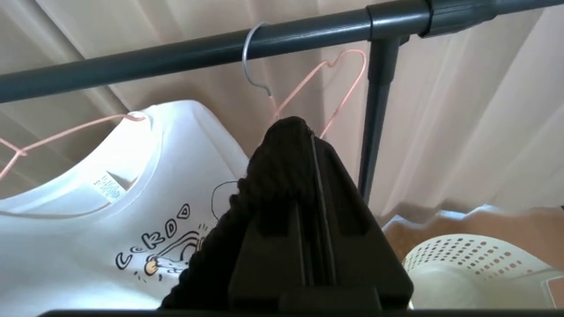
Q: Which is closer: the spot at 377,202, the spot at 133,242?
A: the spot at 133,242
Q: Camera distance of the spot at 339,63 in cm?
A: ~54.7cm
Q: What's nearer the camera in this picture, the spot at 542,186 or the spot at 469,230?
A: the spot at 542,186
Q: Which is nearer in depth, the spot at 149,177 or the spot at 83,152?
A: the spot at 149,177
